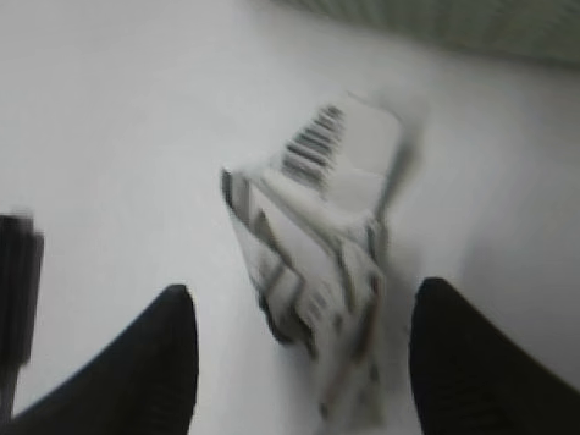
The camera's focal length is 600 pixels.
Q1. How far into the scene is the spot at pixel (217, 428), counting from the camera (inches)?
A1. That's 6.1 in.

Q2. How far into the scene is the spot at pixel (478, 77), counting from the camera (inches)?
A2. That's 5.8 in.

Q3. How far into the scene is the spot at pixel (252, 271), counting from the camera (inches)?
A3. That's 6.1 in.

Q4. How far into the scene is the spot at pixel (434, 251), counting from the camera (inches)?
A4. That's 5.8 in.

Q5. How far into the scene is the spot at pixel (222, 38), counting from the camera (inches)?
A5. That's 6.2 in.

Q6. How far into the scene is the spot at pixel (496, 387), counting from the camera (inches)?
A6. That's 3.2 in.

